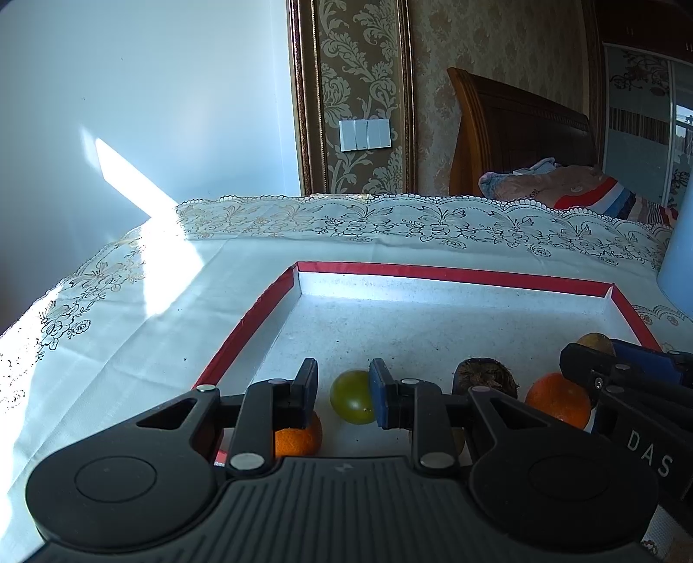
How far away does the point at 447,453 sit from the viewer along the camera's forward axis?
0.062 m

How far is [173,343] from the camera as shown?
10.01 inches

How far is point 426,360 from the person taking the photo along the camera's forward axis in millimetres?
226

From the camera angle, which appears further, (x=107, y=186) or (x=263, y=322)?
(x=107, y=186)

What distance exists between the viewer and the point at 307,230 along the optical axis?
1.501 feet

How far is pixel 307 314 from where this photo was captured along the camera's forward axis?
28.3 centimetres

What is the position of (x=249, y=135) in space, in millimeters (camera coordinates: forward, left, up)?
(753, 243, 398)

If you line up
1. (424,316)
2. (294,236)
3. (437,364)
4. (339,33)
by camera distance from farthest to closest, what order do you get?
1. (339,33)
2. (294,236)
3. (424,316)
4. (437,364)

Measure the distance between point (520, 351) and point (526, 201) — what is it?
40.7cm

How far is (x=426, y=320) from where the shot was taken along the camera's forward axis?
26.5 cm

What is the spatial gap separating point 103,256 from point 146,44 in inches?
21.50

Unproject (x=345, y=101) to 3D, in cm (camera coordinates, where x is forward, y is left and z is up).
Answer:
(78.6, -0.9, 51.1)

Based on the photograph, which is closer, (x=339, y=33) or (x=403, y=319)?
(x=403, y=319)

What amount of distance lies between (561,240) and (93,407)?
23.02 inches

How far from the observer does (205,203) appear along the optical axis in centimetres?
63.1

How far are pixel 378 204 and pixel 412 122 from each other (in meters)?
0.565

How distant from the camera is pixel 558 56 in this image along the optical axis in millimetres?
1323

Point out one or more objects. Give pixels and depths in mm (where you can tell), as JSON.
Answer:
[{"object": "dark brown fruit", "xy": [485, 375], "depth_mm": 176}, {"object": "lace tablecloth", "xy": [113, 338]}, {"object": "green round fruit", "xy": [352, 396], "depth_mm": 171}, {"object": "orange", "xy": [299, 440], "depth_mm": 144}]
